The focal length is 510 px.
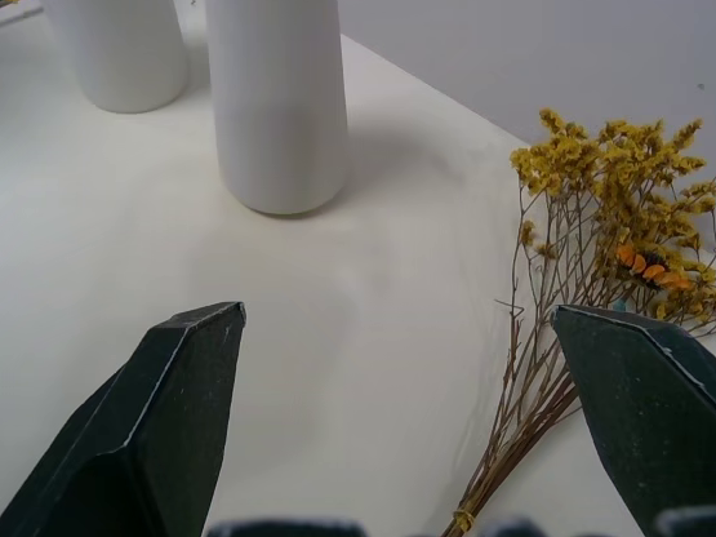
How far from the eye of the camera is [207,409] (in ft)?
0.263

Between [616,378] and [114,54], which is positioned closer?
[616,378]

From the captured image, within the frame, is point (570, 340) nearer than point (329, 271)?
Yes

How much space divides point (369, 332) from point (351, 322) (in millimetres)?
11

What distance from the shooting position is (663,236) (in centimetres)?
27.4

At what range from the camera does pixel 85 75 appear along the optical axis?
1.080ft

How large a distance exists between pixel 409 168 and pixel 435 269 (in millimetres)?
82

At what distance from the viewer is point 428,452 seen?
0.775 ft

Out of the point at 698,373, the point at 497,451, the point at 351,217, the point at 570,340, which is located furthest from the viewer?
the point at 351,217

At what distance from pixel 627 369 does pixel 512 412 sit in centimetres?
18.3

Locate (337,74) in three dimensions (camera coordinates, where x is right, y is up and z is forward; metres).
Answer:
(-0.010, 0.101, 0.262)

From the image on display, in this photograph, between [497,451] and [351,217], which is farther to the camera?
[351,217]

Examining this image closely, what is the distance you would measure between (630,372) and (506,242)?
23.8cm

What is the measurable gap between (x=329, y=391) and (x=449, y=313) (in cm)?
8.0

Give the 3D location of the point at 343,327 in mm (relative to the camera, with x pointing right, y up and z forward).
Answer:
(-7, -31, 271)

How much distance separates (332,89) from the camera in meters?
0.263

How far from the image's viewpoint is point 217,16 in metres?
0.223

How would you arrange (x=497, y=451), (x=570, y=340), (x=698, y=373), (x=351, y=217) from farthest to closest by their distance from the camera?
(x=351, y=217) → (x=497, y=451) → (x=570, y=340) → (x=698, y=373)

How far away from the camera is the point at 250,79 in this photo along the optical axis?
0.781ft

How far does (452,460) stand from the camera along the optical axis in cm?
23.4

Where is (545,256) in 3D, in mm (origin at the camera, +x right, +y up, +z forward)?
(112, 7, 302)

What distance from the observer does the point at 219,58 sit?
0.785 ft

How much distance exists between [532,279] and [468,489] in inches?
4.95
